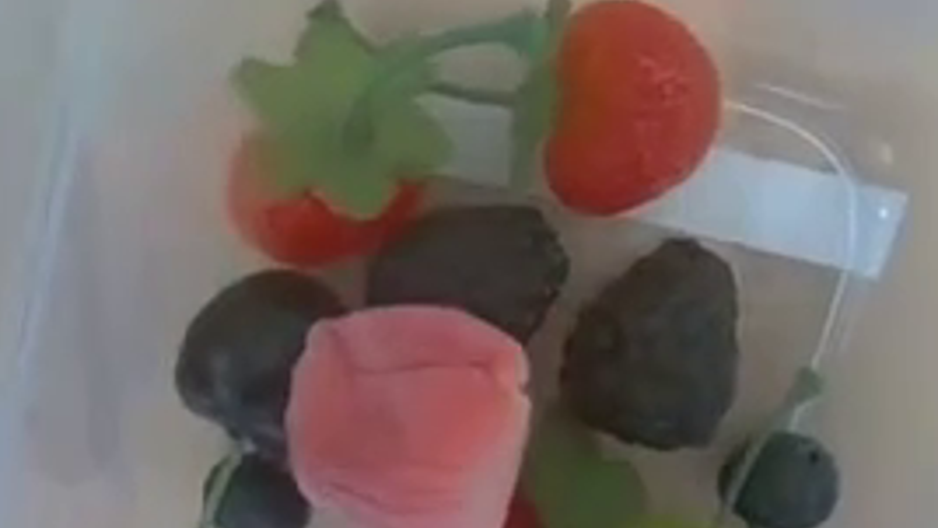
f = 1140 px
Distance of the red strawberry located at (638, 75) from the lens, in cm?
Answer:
Looks like 13.5 centimeters.
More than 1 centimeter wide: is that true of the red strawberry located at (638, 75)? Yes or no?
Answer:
Yes.
